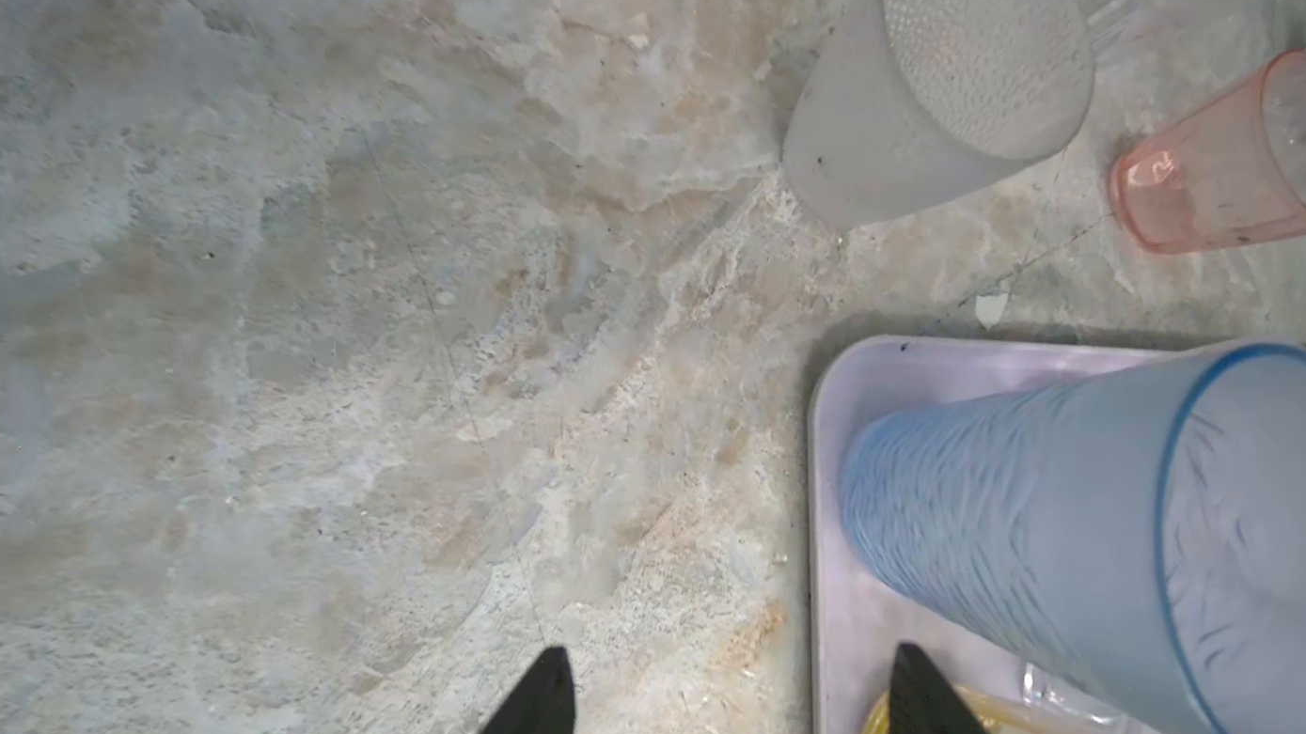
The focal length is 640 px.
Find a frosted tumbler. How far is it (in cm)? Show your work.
Location: (1074, 540)
Edge pixels: (1079, 687), (1262, 343)
Size in pixels = sqrt((1262 - 1079)^2 + (687 - 343)^2) = 390 px
Physical size: about 8.0 cm
Depth = focal length * physical size / size in pixels = 640 * 8.0 / 390 = 13.1 cm
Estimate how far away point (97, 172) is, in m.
0.195
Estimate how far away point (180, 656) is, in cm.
18.2
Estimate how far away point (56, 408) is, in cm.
18.2
